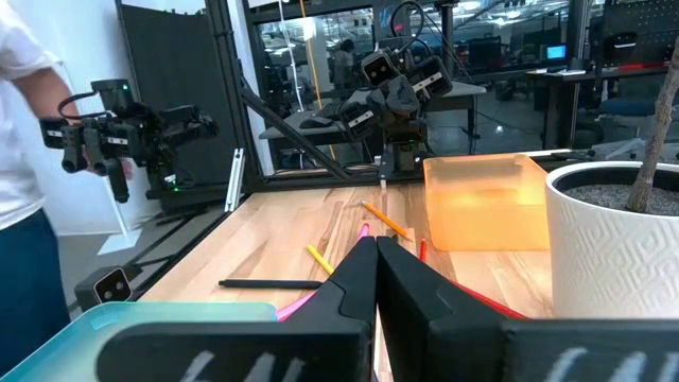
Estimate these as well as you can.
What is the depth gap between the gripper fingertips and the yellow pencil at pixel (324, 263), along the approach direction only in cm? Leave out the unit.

31

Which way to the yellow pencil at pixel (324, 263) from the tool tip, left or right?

left

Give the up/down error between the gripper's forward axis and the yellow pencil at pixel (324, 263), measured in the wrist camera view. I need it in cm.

21 down

